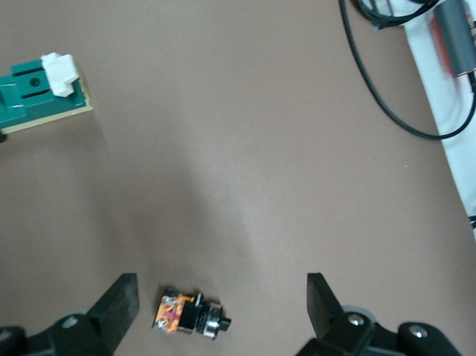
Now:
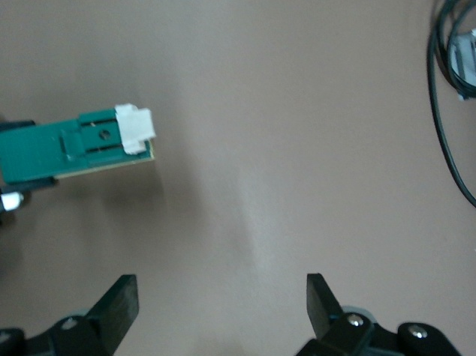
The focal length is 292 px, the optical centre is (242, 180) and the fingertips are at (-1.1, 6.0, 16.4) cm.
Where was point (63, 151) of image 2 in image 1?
[3, 103]
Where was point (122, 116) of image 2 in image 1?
[48, 64]
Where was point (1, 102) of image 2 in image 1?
out of view
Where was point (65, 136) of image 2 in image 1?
[3, 90]
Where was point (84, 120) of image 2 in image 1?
[16, 71]
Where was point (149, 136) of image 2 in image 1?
[72, 77]
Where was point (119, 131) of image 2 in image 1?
[47, 77]
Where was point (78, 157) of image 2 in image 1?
[16, 106]
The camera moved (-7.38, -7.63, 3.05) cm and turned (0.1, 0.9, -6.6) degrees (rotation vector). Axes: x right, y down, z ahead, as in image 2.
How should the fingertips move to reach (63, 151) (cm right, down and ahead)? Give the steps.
Same point in image 1: (3, 103)
Lens distortion: small
Without the rotation = (3, 103) rotated by (-0.1, -0.9, 6.6) degrees = (6, 75)
Parallax in y = 75 − 151 = -76 px
Pixels from centre = 75 − 180 = -105 px
Depth = (focal length × move down − pixels from centre × move ahead) / parallax = (292 × (-7.63) − (-105) × 3.05) / (-76) = (-2227.96 − (-320.25)) / (-76) = -1907.71 / (-76) = 25.1 cm
Right of the camera = (x − centre x) × depth / focal length = (63 − 242) × 25.1 / 292 = -15.4 cm
Down from the camera = (y − centre y) × depth / focal length = (151 − 180) × 25.1 / 292 = -2.5 cm
Offset = (right, down, depth) − fingertips = (-15.4, -2.5, 25.1) − (-1.1, 6.0, 16.4) = (-14.3, -8.5, 8.7) cm
Would the fingertips close on that exact spot? no
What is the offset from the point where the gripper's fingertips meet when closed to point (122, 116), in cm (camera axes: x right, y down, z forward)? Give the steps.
Same point in image 1: (48, 64)
Lens distortion: small
Without the rotation = (48, 64) rotated by (-0.1, -0.9, 6.6) degrees = (56, 41)
Parallax in y = 41 − 116 = -75 px
Pixels from centre = 41 − 180 = -139 px
Depth = (focal length × move down − pixels from centre × move ahead) / parallax = (292 × (-7.63) − (-139) × 3.05) / (-75) = (-2227.96 − (-423.95)) / (-75) = -1804.01 / (-75) = 24.1 cm
Right of the camera = (x − centre x) × depth / focal length = (122 − 242) × 24.1 / 292 = -9.9 cm
Down from the camera = (y − centre y) × depth / focal length = (116 − 180) × 24.1 / 292 = -5.3 cm
Offset = (right, down, depth) − fingertips = (-9.9, -5.3, 24.1) − (-1.1, 6.0, 16.4) = (-8.8, -11.3, 7.7) cm
Would the fingertips close on that exact spot? no
